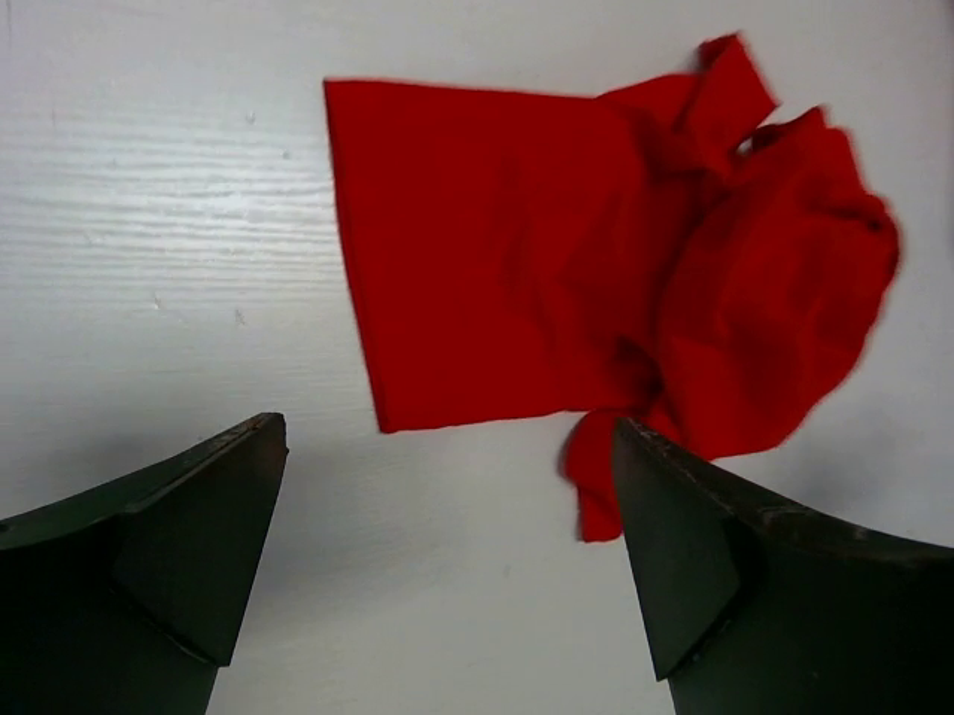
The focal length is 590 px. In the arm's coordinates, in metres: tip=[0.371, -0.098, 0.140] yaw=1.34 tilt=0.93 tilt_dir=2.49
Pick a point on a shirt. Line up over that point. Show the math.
Shirt: at (507, 298)
Going straight down, the gripper lands at: (317, 384)
Error right in the image ≈ 0.095 m
Error up in the image ≈ 0.040 m
Image right, in the arm's axes = (cos(yaw), sin(yaw)) = (cos(1.34), sin(1.34)) = (0.229, 0.973)
Image up, in the arm's axes = (-sin(yaw), cos(yaw)) = (-0.973, 0.229)
Move = error right * image right + error up * image up = 0.095 * (0.229, 0.973) + 0.040 * (-0.973, 0.229) = (-0.017, 0.102) m
New position = tip + move = (0.371, -0.098) + (-0.017, 0.102) = (0.354, 0.004) m
Distance to move = sqrt((-0.017)^2 + 0.102^2) = 0.103 m
Lined up to begin with (within 0.02 m)? 0.103 >= 0.02, so no
